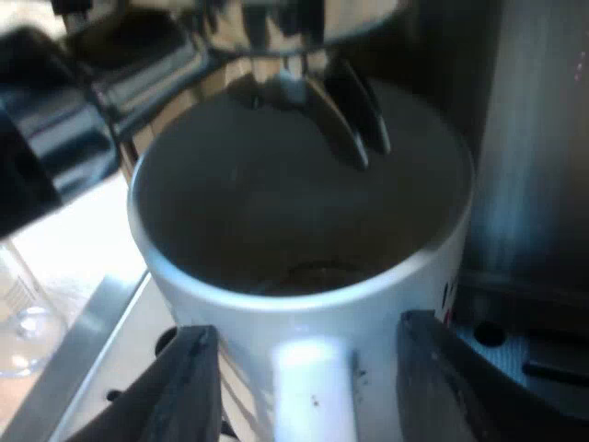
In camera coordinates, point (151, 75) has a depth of 91 millimetres.
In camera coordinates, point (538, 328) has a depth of 208 millimetres.
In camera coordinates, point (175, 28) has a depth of 93 millimetres.
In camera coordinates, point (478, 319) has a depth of 213 millimetres.
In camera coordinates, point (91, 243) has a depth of 335 millimetres.
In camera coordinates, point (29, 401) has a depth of 212 millimetres.
